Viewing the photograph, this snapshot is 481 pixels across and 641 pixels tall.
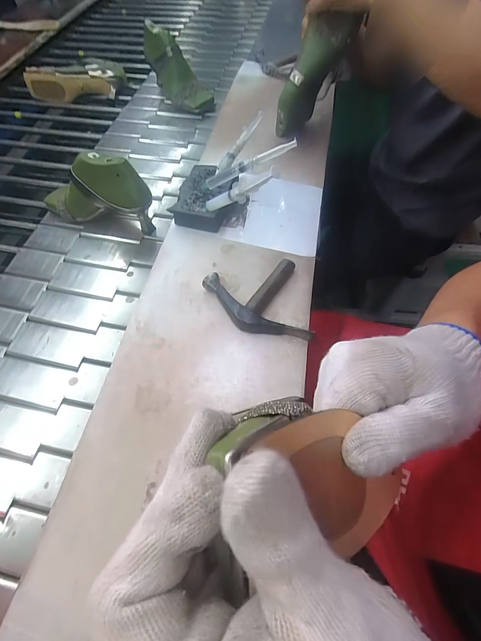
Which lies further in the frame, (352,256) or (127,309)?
(352,256)

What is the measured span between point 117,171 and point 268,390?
40.9 centimetres

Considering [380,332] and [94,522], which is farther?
[380,332]

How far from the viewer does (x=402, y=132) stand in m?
0.705

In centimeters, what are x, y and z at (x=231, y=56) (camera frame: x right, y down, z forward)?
(-2.9, -83.7, 96.9)

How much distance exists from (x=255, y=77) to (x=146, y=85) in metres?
0.358

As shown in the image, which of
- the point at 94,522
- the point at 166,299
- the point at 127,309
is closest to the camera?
the point at 94,522

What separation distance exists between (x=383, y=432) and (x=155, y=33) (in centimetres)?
99.7

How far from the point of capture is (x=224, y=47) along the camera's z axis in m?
1.016

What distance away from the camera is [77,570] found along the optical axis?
29.5 cm

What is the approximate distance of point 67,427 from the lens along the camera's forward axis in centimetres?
41.7

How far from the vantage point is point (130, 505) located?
32.3 centimetres

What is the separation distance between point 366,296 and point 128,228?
0.848m

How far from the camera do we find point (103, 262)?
56.8 centimetres

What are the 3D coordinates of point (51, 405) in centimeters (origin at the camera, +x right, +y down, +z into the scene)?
(-26.7, 12.0, 43.2)

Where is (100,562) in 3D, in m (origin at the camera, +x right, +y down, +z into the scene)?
(-0.136, 0.236, 0.298)

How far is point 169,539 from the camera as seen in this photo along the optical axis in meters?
0.102

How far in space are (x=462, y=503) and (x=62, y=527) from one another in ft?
1.199

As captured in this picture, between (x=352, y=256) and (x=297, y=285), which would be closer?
(x=297, y=285)

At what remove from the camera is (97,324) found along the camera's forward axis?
19.58 inches

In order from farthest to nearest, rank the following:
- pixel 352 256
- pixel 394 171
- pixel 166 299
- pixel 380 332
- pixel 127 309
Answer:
pixel 352 256
pixel 394 171
pixel 380 332
pixel 127 309
pixel 166 299

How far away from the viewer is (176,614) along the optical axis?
9.7 cm

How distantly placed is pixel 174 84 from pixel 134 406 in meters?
0.888
